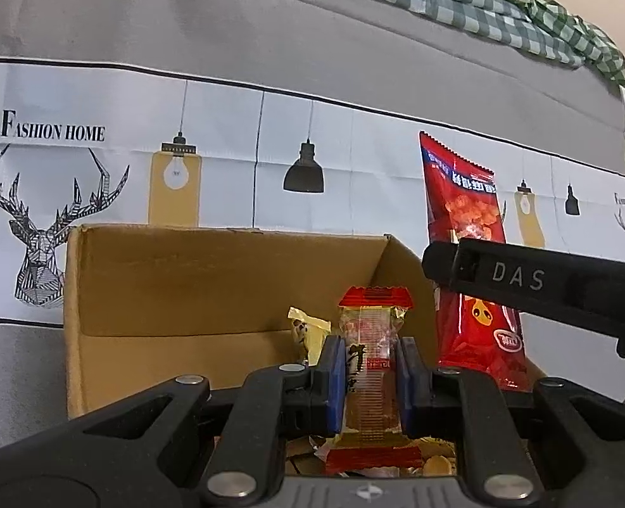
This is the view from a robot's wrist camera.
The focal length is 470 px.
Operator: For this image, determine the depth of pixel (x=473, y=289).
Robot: 15.3 centimetres or so.
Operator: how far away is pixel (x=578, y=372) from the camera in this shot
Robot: Close to 54.5 centimetres.
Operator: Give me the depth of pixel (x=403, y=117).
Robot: Pixel (x=403, y=117) sits about 67.1 centimetres away.
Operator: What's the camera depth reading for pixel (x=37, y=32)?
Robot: 41.2 centimetres.
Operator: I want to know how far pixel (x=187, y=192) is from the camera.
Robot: Approximately 53.7 centimetres.
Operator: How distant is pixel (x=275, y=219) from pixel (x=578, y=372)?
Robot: Somewhere around 45.1 centimetres.
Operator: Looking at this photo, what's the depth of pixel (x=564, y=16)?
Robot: I'd say 84.9 centimetres.
